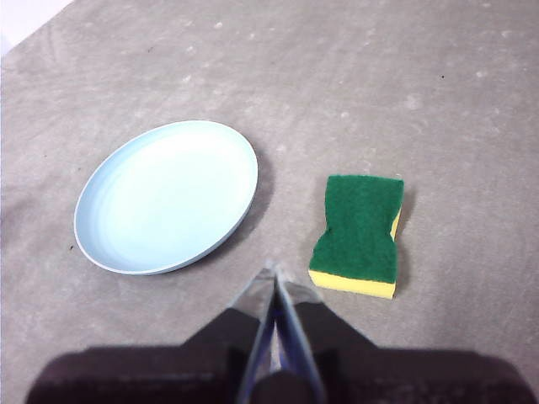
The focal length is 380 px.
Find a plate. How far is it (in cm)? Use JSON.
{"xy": [171, 194], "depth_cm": 42.1}
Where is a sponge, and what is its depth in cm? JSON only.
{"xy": [354, 256], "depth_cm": 30.0}
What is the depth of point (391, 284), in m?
0.280
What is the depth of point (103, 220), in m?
0.410
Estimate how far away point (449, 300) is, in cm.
29.9
